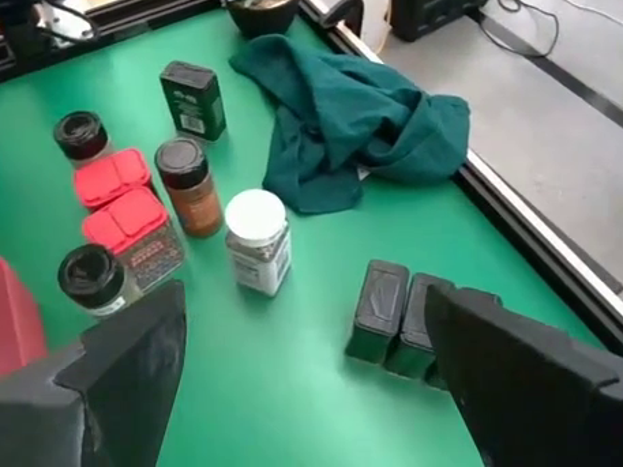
| the dark green cloth near (357, 115) left/right of gripper | right |
| the brown jar near (181, 161) from gripper fingertips (inches) | 11 |
| axial distance tip to the dark green cloth near (357, 115) (inches) | 14 |
